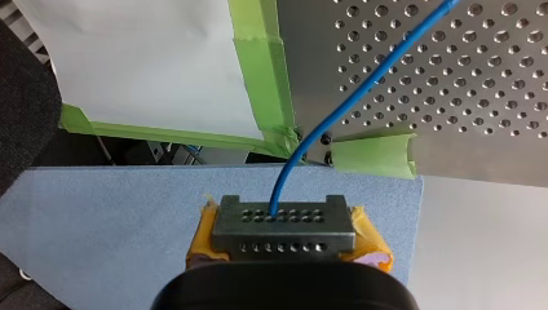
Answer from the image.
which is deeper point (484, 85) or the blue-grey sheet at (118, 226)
the blue-grey sheet at (118, 226)
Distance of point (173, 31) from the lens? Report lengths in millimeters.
347 mm
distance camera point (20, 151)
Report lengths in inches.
17.6 in
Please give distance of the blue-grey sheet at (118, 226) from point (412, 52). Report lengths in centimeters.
43.8 cm
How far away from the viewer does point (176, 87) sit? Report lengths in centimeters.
40.3 cm
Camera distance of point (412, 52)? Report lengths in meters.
0.295 m
